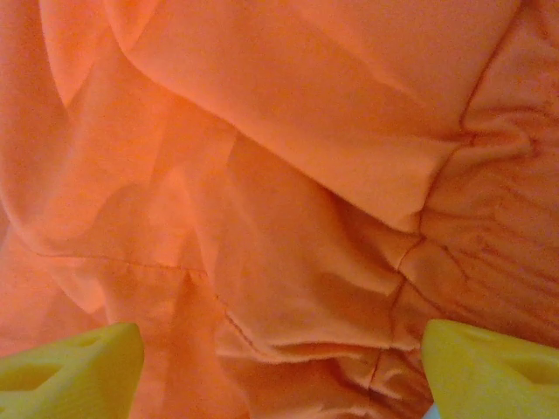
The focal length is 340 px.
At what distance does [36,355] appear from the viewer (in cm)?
7.2

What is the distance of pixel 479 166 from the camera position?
3.37 inches

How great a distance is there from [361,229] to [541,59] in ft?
0.200

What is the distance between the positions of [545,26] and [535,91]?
0.57 inches

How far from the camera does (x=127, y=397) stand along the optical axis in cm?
8.4

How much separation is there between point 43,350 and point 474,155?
11.0cm

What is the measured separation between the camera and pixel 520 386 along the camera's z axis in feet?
0.193

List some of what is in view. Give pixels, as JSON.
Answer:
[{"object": "gathered waistband", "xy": [489, 219]}]

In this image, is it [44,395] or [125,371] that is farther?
[125,371]

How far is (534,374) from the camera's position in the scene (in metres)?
0.070

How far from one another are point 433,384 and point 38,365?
92 mm

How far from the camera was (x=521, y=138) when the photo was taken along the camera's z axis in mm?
80

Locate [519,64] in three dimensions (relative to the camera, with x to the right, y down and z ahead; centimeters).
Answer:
(5.8, -3.5, 8.1)

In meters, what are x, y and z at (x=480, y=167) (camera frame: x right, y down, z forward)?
(0.052, -0.011, 0.086)

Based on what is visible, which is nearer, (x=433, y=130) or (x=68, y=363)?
(x=68, y=363)

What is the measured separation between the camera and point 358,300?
105 millimetres

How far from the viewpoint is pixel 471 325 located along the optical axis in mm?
90

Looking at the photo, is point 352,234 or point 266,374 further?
point 266,374
